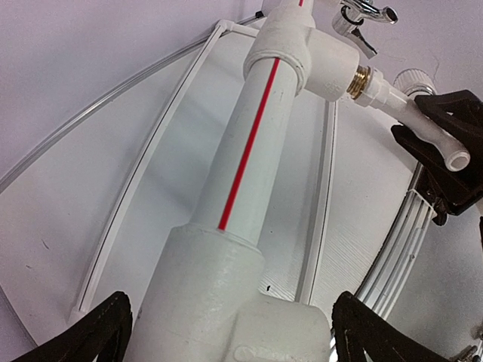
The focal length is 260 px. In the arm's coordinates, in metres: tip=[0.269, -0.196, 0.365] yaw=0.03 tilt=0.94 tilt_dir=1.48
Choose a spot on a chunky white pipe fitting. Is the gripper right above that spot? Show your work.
Chunky white pipe fitting: at (219, 302)
Going straight down, the gripper lands at: (235, 306)
Gap right in the picture ≈ -0.010 m
Gap up in the picture ≈ 0.001 m
Picture right, in the arm's axes = (cos(yaw), sin(yaw)) = (cos(0.03), sin(0.03)) = (1.000, 0.030)
Picture up, in the arm's axes = (-sin(yaw), cos(yaw)) = (-0.030, 1.000)
Move = gap right × picture right + gap up × picture up = -0.010 × (1.000, 0.030) + 0.001 × (-0.030, 1.000) = (-0.010, 0.001) m
Target = tip + move = (0.269, -0.196) + (-0.010, 0.001) = (0.259, -0.195) m
Length of the move = √((-0.010)² + 0.001²) = 0.010 m
Lined up (within 0.02 m)? 0.010 < 0.02, so yes
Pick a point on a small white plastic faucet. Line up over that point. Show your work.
Small white plastic faucet: at (411, 110)
Going straight down, the gripper lands at: (235, 306)
Gap right in the picture ≈ 0.113 m
Gap up in the picture ≈ 0.104 m
Picture right, in the arm's axes = (cos(yaw), sin(yaw)) = (cos(0.03), sin(0.03)) = (1.000, 0.030)
Picture up, in the arm's axes = (-sin(yaw), cos(yaw)) = (-0.030, 1.000)
Move = gap right × picture right + gap up × picture up = 0.113 × (1.000, 0.030) + 0.104 × (-0.030, 1.000) = (0.110, 0.107) m
Target = tip + move = (0.269, -0.196) + (0.110, 0.107) = (0.379, -0.089) m
Length of the move = √(0.110² + 0.107²) = 0.153 m
Lined up before the move (within 0.02 m)? 0.153 ≥ 0.02, so no
